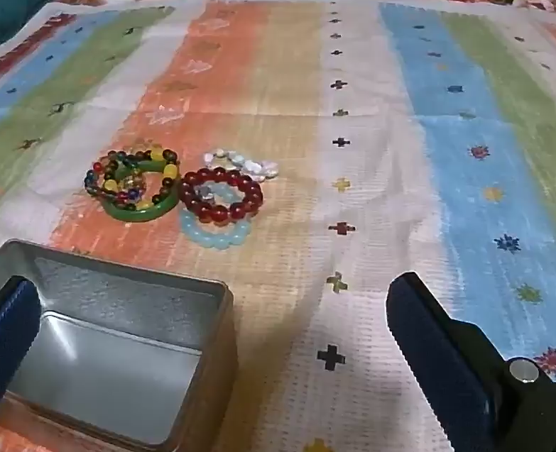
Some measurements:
**Question:** Which sits closer to the camera, pixel (436, 204) or pixel (291, 103), in this frame?
**Answer:** Pixel (436, 204)

**Question:** How much farther into the scene does pixel (239, 116) lie than pixel (402, 426)?
**Answer:** Around 24.2 centimeters

**Question:** From where this photo was taken, how far away is pixel (99, 380)?
**Answer:** Around 23.7 centimeters

**Question:** the depth at pixel (12, 183)?
**Answer:** Around 37.4 centimeters

